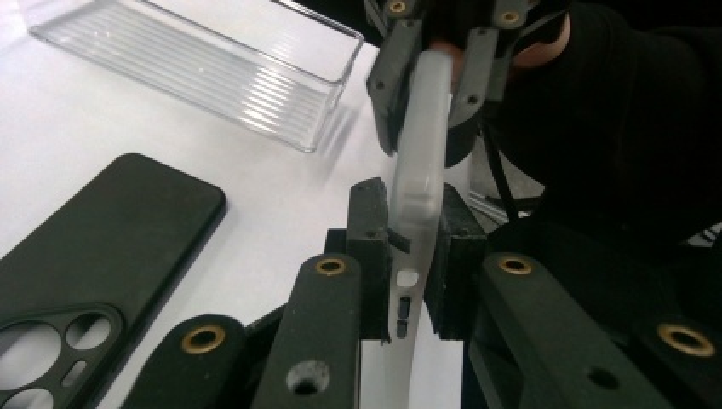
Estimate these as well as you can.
1. how far is the black case located at x=92, y=256 from pixel x=55, y=285 in real life
In centimeters, please. Format: JSON
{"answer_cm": 2.1}
2. How much further away from here is the black case located at x=92, y=256 than pixel x=433, y=247, in centimeters? Format: JSON
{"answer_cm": 11.5}
3. Which of pixel x=120, y=84 and pixel x=55, y=138 is at the front, depth-wise? Format: JSON
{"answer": "pixel x=55, y=138"}
4. quick q: pixel x=378, y=328 under 20 cm from the cam? Format: JSON
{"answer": true}
5. Pixel x=55, y=285 and pixel x=206, y=276: which one is nearer to the camera? Format: JSON
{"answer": "pixel x=55, y=285"}
6. What is the distance between the camera and pixel x=419, y=343, in centimeters? Format: JSON
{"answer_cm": 24.7}
